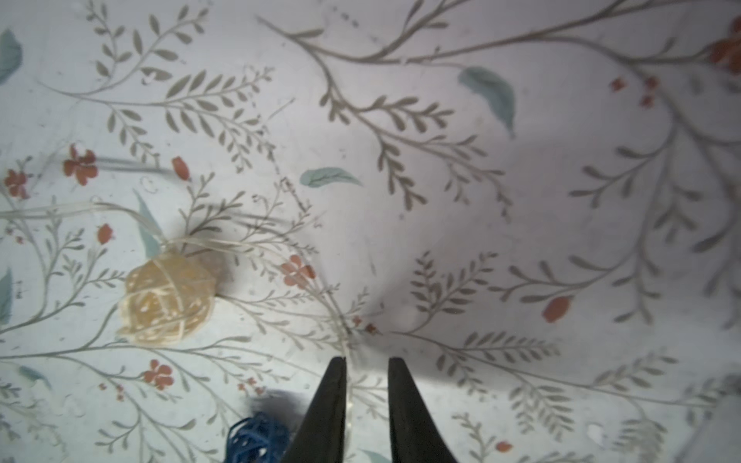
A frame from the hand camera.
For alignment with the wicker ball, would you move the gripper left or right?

left

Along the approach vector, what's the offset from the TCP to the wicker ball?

1.0 centimetres

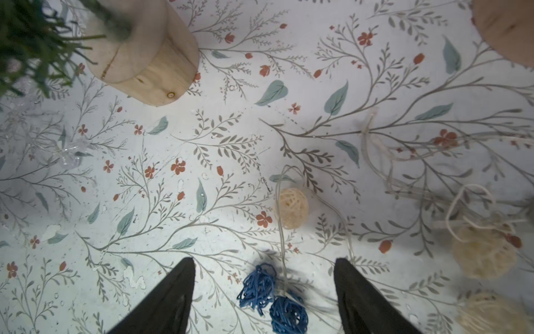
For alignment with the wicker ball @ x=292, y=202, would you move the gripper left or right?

right

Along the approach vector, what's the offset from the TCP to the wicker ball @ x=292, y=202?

7.6 centimetres

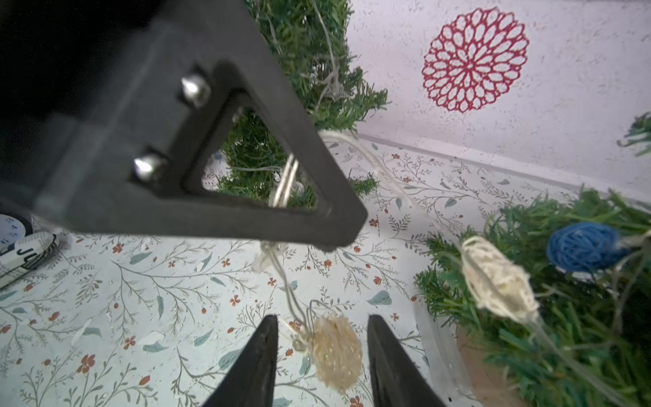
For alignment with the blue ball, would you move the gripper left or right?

right

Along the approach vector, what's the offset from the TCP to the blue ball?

3.9 centimetres

